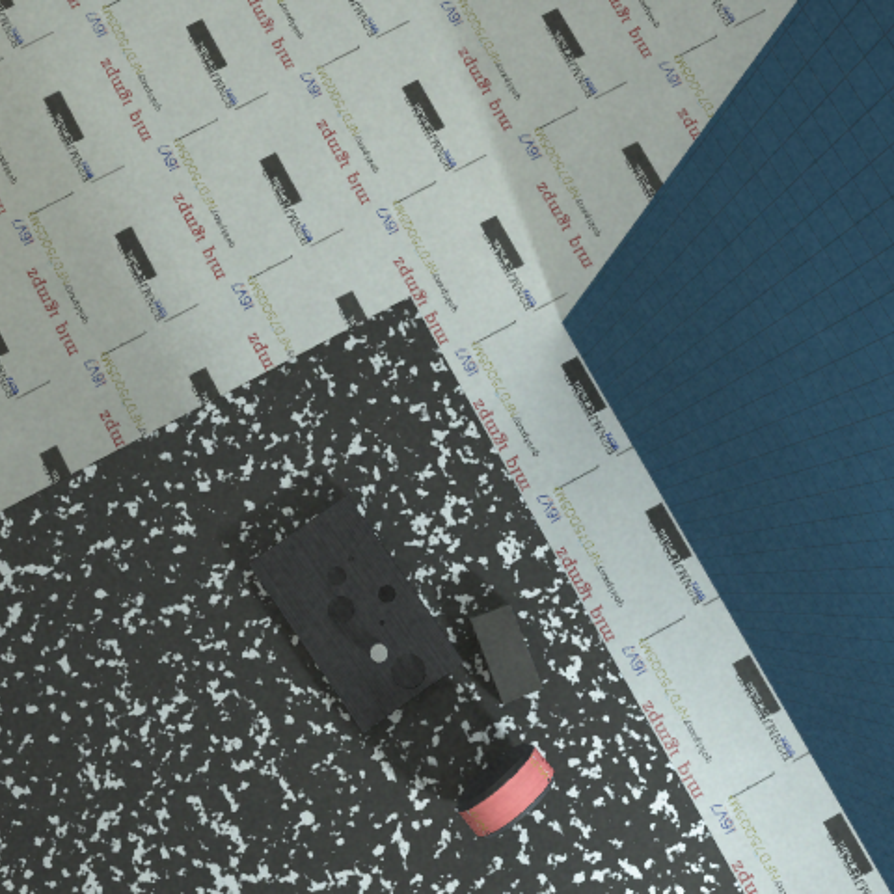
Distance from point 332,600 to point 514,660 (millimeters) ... 170
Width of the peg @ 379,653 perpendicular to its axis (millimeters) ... 15
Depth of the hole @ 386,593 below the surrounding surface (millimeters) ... 13
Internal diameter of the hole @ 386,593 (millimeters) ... 16
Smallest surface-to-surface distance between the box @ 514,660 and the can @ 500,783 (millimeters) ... 36
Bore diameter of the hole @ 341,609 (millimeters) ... 24
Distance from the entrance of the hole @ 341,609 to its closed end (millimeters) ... 10
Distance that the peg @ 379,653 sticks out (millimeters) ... 23
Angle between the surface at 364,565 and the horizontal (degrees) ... 1
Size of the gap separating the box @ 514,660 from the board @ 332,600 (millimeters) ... 17
